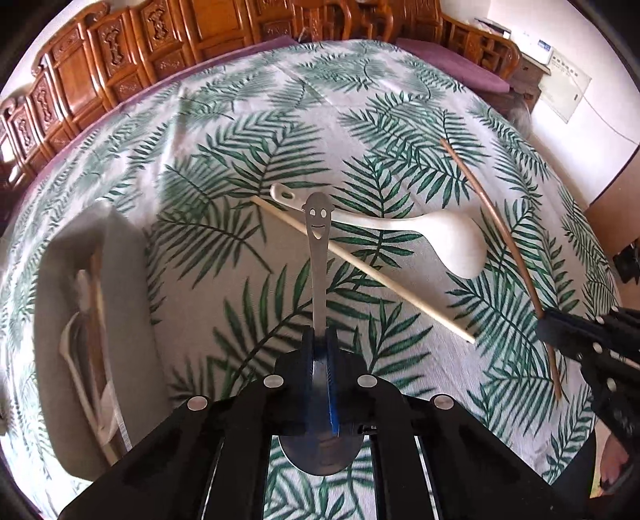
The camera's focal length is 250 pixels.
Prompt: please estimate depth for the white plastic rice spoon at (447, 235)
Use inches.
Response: 5.8 in

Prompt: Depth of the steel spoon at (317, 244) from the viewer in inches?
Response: 5.5 in

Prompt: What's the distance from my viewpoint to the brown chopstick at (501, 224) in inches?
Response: 4.8 in

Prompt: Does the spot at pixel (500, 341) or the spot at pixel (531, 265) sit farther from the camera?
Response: The spot at pixel (531, 265)

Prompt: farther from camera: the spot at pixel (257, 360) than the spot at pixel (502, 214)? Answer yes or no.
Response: No

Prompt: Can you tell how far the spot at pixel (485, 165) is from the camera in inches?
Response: 8.3 in

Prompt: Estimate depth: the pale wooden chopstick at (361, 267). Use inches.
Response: 6.4 in

